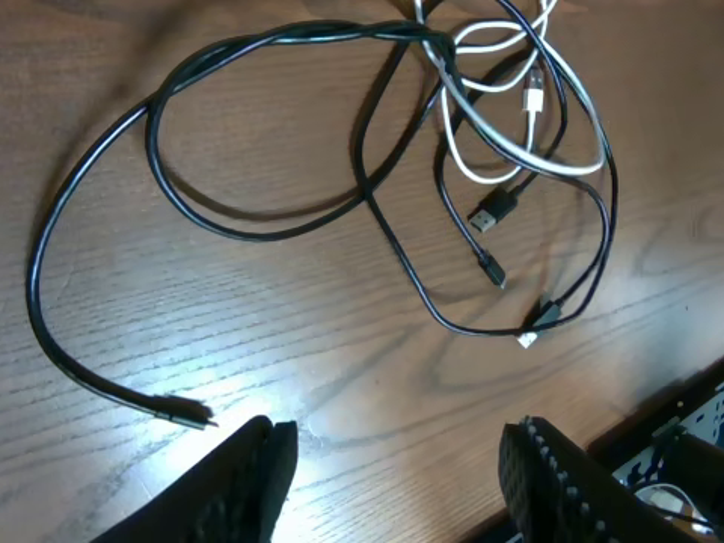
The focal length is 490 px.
How far should the hand move laterally to line up with the black USB plug at <496, 204>? (Unit: cm) No need to be exact. -> Right by 7 centimetres
30 centimetres forward along the gripper axis — would that still leave it short of the black USB plug at <496, 204>? Write 1 for yes and 0 for no. -> 0
